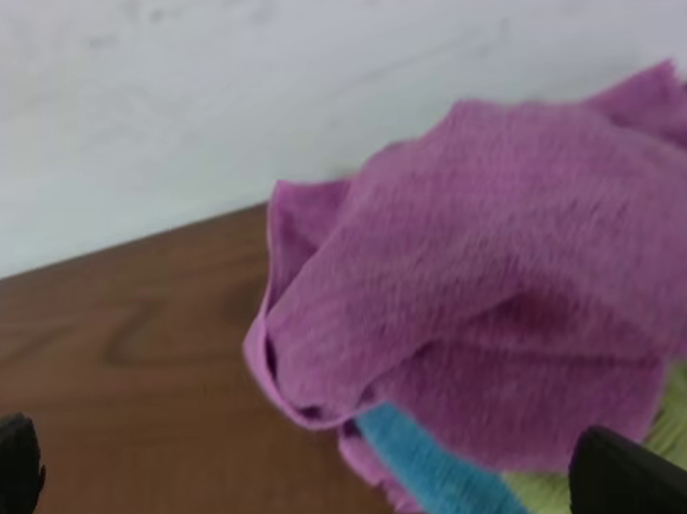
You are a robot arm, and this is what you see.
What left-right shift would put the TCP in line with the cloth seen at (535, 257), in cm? right 7.7 centimeters
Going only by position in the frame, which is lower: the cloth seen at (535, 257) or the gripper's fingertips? the gripper's fingertips
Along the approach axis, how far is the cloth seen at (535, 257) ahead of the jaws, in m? 0.097 meters
